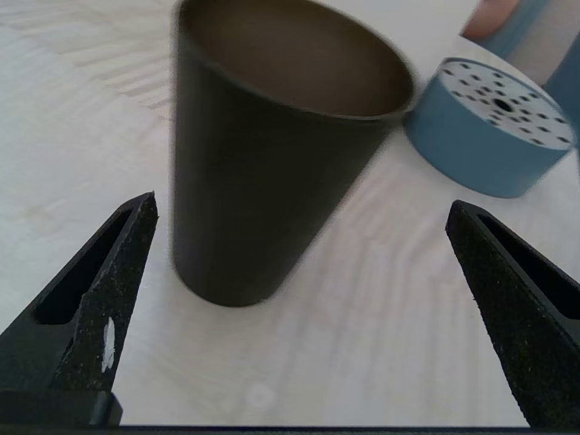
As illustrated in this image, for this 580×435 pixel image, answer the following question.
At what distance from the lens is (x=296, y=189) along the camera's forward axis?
123 mm

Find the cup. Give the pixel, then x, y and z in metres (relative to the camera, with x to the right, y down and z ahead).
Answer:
(255, 181), at (-0.011, -0.011, 0.119)

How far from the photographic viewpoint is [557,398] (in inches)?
3.02

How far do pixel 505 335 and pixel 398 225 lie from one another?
0.545ft

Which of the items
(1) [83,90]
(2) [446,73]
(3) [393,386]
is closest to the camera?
(3) [393,386]

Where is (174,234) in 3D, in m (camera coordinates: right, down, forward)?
(-0.051, 0.007, 0.169)

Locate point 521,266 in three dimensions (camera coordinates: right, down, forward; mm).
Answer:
(57, 12, 99)

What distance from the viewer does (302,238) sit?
15.3 centimetres

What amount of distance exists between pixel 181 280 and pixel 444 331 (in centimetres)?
14.1

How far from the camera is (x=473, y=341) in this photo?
214 mm

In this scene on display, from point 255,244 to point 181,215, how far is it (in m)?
0.03

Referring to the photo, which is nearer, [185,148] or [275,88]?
[185,148]

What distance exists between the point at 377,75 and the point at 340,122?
0.05m

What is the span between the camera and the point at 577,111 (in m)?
0.86

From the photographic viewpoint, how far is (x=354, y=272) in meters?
0.22

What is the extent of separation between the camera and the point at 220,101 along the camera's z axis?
102 millimetres

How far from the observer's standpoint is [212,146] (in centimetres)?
11.4

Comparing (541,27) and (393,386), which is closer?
(393,386)
